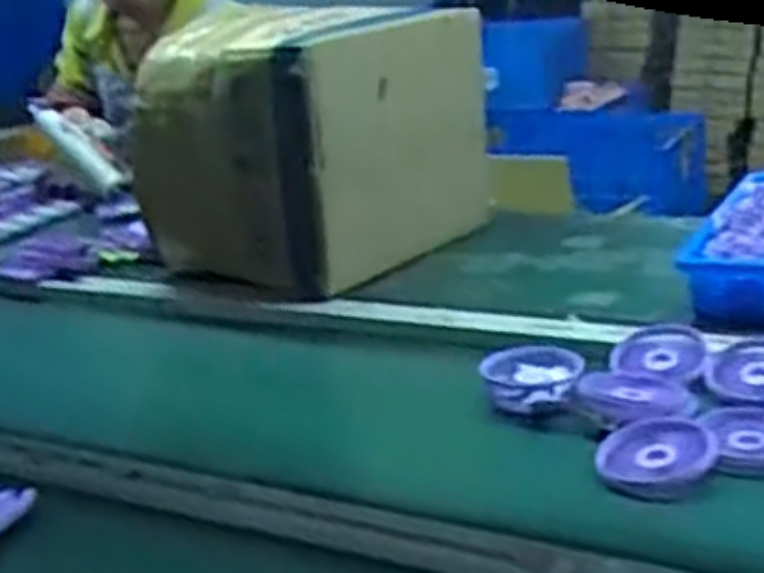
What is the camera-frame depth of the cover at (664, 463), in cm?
90.5
